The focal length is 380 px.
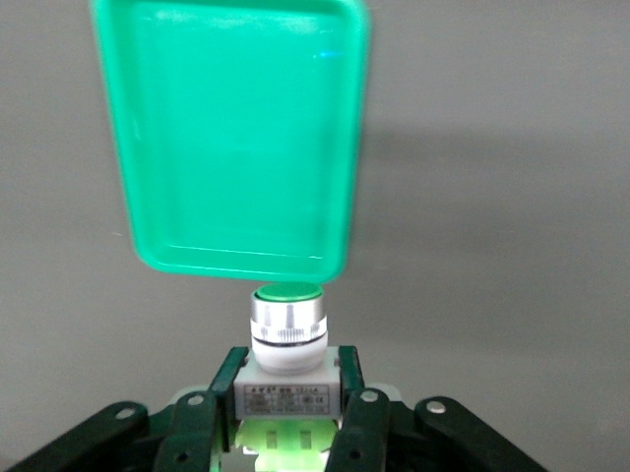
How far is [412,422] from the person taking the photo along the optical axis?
11.1 cm

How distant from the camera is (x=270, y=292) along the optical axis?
0.141 meters

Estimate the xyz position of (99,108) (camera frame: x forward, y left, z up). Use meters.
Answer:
(0.434, 0.250, 0.151)

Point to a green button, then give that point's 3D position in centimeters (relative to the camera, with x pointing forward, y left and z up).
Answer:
(286, 340), at (13.2, 1.1, -3.5)

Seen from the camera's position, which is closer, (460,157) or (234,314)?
(460,157)

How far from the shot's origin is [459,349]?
57.1 cm

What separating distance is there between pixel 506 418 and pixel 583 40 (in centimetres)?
56.4

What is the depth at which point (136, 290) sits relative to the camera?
552 mm

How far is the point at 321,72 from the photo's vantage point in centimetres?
40.3

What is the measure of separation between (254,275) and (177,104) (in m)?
0.224

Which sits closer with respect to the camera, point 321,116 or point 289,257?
point 321,116

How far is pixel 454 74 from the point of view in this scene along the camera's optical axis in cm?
39.9

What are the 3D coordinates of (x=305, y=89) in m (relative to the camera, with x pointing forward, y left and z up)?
(0.412, 0.013, 0.163)

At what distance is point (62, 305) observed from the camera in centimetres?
57.2

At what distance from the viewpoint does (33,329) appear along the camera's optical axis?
59.8cm

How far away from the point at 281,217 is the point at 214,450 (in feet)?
1.305

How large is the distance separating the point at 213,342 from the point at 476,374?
1.357 feet

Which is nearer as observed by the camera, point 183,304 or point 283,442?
point 283,442
